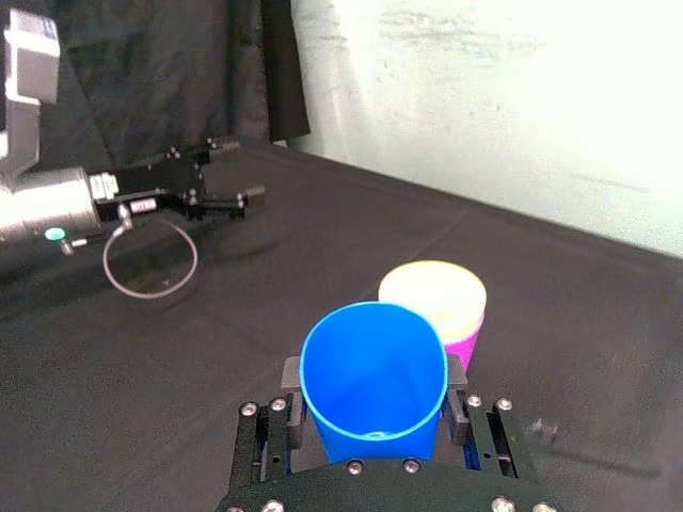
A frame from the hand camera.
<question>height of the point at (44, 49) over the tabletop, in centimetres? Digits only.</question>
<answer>23.2</answer>
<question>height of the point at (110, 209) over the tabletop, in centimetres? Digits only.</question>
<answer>10.2</answer>
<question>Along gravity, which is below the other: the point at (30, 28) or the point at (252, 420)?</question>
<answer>point at (252, 420)</answer>
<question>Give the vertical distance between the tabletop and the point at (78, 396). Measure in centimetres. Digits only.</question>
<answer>0.0</answer>
